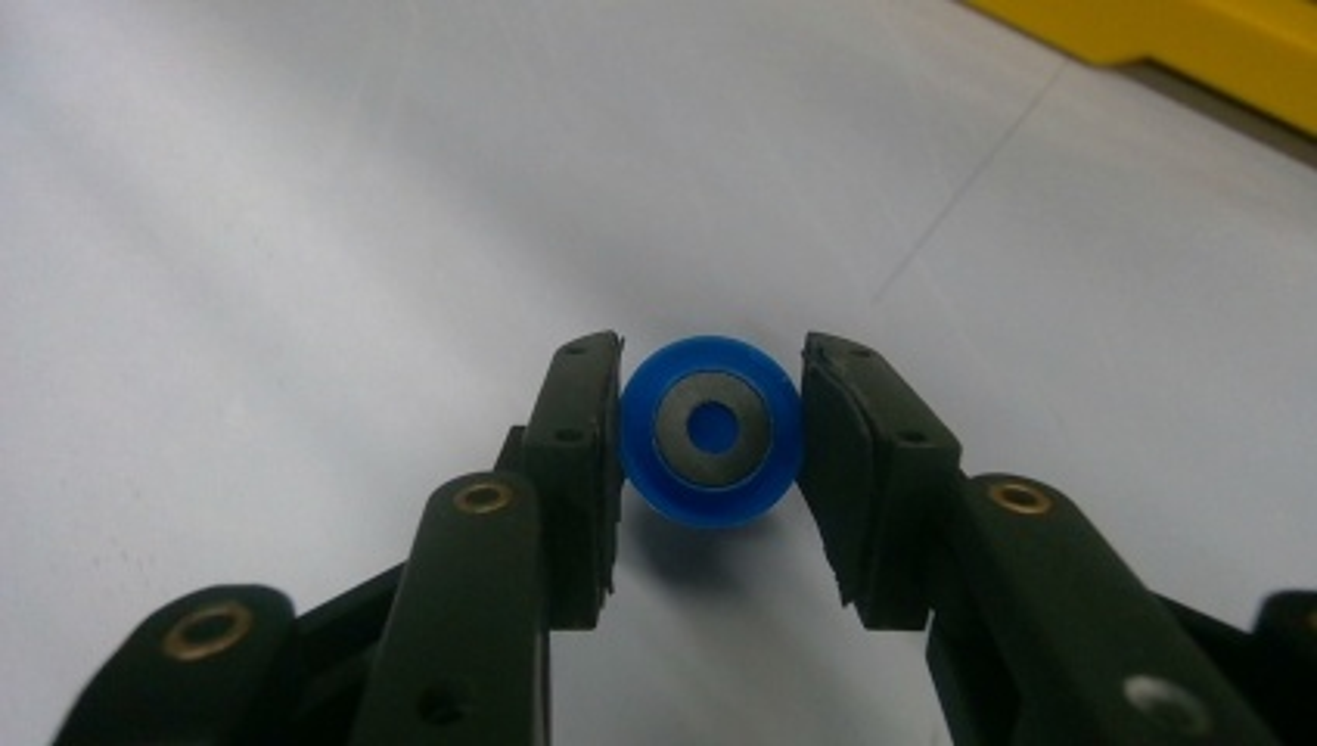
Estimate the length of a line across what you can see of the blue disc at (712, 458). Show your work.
Actual size ≈ 2.5 cm
Opposite edges: (712, 337), (712, 526)
Apparent size = 526 - 337 = 189 px
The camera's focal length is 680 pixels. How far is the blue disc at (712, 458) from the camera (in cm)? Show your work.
Distance from the camera = focal length × actual size / apparent size = 680 × 2.5 / 189 = 9.0 cm
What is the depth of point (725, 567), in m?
0.117
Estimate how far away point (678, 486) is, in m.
0.090
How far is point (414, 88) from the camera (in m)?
0.163
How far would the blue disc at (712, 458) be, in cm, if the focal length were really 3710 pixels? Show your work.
Distance from the camera = focal length × actual size / apparent size = 3710 × 2.5 / 189 = 49.1 cm
